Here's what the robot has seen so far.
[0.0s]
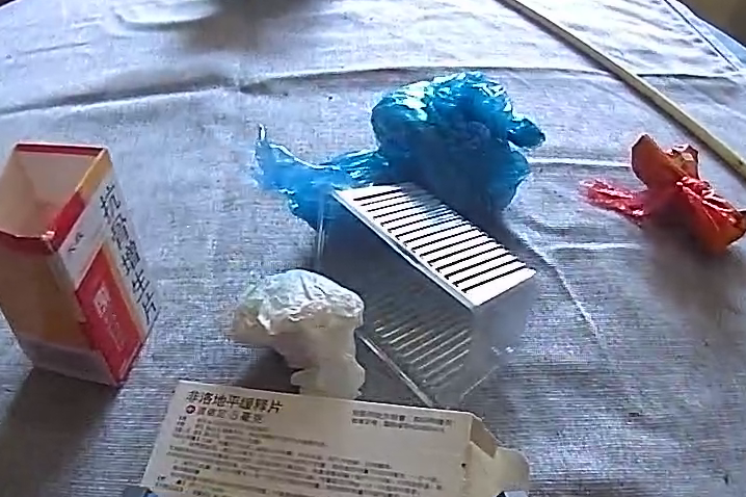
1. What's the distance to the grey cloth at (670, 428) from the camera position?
21.2 centimeters
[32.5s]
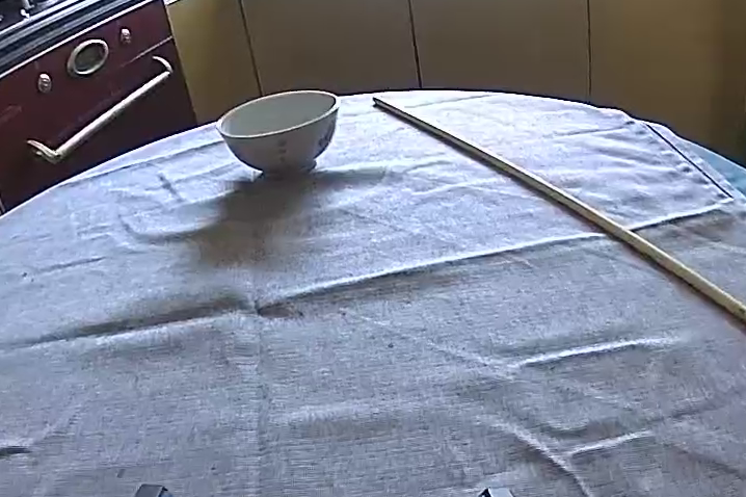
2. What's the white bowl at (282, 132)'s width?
10.0 centimeters
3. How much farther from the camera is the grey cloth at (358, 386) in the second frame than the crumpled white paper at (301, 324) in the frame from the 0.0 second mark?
15.0 centimeters
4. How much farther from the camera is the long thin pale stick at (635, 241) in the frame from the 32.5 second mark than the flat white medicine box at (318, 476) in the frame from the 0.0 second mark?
21.4 centimeters
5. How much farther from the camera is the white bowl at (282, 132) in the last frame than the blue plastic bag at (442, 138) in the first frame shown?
28.2 centimeters
